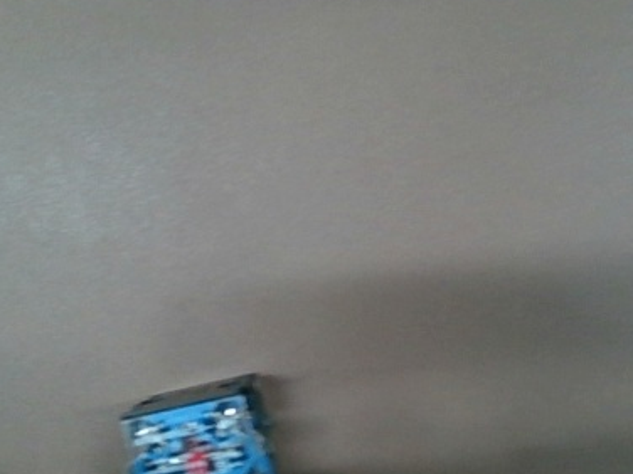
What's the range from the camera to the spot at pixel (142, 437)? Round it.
around 7 in
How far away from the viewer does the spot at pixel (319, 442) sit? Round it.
around 8 in
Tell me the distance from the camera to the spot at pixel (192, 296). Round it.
around 8 in
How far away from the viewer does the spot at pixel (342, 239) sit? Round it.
around 8 in
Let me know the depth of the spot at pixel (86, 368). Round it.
around 8 in
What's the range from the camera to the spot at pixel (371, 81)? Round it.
around 8 in
